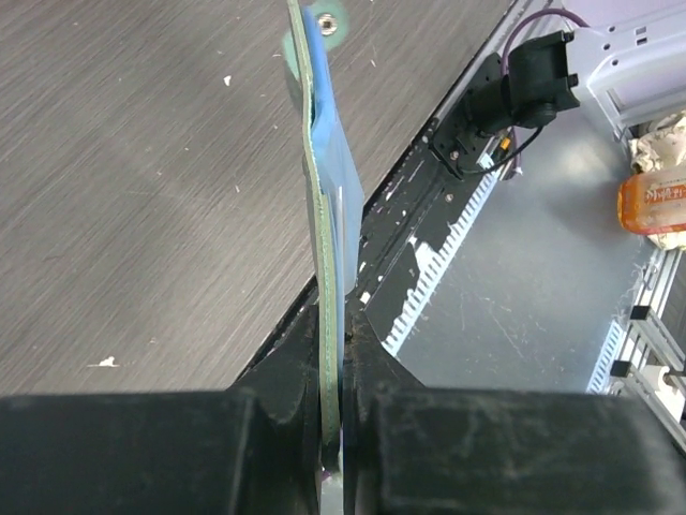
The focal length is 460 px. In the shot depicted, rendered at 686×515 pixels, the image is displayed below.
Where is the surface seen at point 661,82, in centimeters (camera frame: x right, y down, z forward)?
(52.4, -28.8, 76.0)

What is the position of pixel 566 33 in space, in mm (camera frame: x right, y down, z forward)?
(233, -233, 483)

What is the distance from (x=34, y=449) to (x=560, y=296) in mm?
749

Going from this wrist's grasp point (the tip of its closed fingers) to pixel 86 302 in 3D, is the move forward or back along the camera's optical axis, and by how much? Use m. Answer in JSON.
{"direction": "forward", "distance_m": 0.221}

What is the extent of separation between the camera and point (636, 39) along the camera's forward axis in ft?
1.462

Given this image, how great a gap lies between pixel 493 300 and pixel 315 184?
1.788ft

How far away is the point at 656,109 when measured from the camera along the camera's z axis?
0.787 m

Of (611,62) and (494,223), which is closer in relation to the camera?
(611,62)

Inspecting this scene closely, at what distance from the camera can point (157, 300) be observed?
399mm

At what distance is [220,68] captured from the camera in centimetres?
44.5

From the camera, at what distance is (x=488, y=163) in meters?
0.631

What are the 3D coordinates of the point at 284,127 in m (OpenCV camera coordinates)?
(-0.060, -0.134, 0.477)

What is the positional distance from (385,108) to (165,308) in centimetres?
33.5

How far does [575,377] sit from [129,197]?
659mm

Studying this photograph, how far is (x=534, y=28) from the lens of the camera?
28.08 inches

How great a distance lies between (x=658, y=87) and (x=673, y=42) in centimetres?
41.1

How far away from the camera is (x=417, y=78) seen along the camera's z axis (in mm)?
581

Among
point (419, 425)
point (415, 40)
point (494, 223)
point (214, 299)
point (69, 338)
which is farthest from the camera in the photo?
point (494, 223)

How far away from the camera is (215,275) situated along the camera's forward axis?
427 millimetres

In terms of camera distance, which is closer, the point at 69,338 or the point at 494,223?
the point at 69,338

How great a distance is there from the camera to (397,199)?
1.792 ft

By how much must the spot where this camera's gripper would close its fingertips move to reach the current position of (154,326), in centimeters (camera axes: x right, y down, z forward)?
(-15.8, 4.1, 24.6)

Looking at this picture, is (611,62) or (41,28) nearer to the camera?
(41,28)

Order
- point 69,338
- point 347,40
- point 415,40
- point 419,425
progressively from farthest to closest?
point 415,40 → point 347,40 → point 69,338 → point 419,425

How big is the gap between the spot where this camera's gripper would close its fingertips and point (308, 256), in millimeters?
332

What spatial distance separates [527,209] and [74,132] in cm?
57.0

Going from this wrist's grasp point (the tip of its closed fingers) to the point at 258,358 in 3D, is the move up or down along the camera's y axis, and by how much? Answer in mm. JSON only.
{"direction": "down", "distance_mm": 78}
